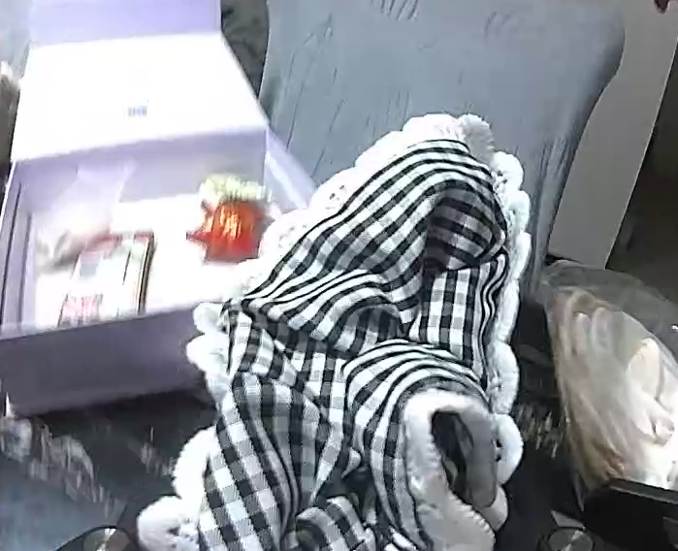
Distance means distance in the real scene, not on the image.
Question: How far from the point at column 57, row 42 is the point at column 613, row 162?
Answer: 57.7 inches.

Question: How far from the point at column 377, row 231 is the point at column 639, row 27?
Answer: 62.8 inches.

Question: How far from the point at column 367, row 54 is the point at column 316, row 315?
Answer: 25.9 inches.

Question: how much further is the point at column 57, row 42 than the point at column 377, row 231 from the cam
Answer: 18.5 inches.

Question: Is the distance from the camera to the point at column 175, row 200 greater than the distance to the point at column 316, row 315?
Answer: Yes.

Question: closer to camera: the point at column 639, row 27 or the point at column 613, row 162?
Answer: The point at column 639, row 27.

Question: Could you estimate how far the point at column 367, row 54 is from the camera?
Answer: 27.3 inches.

